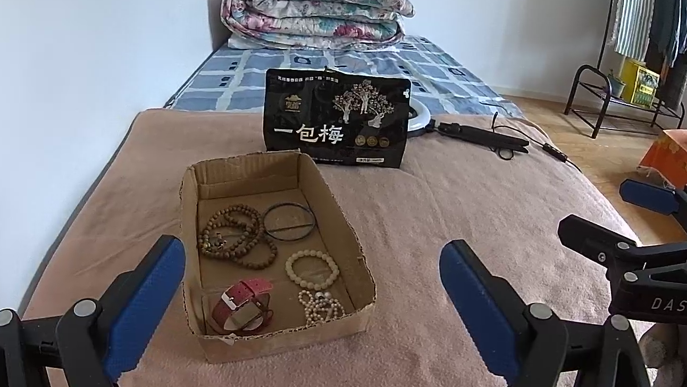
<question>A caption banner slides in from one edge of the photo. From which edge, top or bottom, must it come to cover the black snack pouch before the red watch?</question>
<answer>top</answer>
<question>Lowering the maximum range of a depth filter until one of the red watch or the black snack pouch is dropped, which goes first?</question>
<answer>the black snack pouch</answer>
